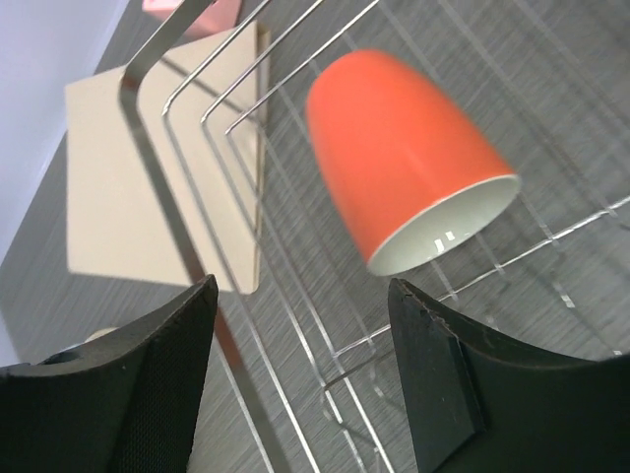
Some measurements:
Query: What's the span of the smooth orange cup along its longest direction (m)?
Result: 0.120
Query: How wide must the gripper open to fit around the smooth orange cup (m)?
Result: 0.073
